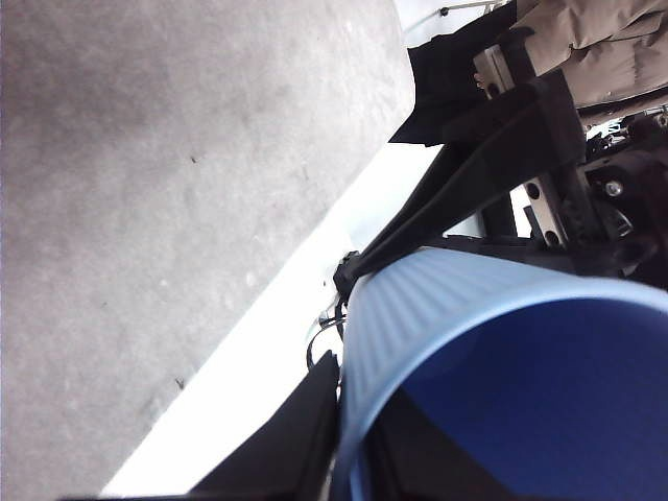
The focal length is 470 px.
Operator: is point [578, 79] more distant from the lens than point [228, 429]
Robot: yes
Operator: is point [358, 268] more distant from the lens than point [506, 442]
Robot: yes
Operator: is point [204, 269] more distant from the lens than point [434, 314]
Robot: yes
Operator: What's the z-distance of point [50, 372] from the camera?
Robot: 0.256 m
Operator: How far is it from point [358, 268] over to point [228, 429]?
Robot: 0.240 m
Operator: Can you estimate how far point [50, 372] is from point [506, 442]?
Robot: 0.236 m
